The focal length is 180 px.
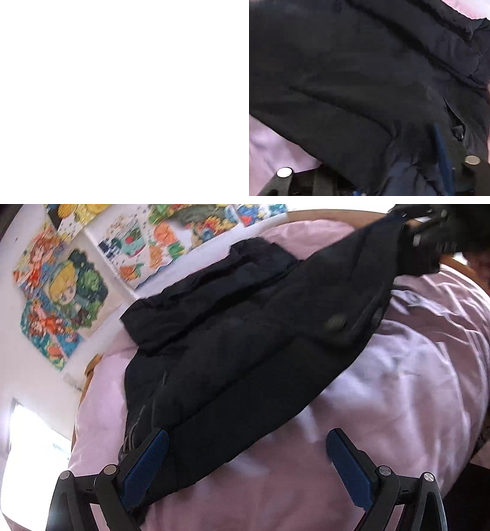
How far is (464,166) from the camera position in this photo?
0.233 ft

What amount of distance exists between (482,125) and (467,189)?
0.275 metres

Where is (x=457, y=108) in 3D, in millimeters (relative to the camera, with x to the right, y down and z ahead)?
(157, 22, 301)

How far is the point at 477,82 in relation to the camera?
0.340 m

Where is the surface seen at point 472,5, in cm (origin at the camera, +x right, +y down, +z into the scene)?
(39.5, -36.4, 56.8)

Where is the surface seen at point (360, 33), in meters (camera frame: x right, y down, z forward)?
(-0.020, -0.120, 0.328)

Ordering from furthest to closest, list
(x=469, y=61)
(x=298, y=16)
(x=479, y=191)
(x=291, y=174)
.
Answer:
(x=469, y=61)
(x=298, y=16)
(x=291, y=174)
(x=479, y=191)

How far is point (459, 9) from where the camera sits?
0.528m

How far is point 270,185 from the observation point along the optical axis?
0.216 feet

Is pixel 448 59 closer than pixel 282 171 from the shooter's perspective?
No

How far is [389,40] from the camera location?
35.0cm

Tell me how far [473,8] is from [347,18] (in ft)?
1.775

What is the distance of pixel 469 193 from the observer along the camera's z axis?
6.0cm

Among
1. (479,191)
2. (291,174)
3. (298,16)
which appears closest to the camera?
(479,191)

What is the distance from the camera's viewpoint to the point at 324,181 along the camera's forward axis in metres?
0.073

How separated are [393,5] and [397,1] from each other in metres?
0.019

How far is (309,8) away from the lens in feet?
1.089

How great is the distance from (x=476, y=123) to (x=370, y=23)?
29.5 centimetres

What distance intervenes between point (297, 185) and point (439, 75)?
0.333 m

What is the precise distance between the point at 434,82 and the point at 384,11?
194 mm

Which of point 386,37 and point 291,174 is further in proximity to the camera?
point 386,37

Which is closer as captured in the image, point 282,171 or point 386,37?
point 282,171

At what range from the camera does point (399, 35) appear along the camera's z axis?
1.204 feet
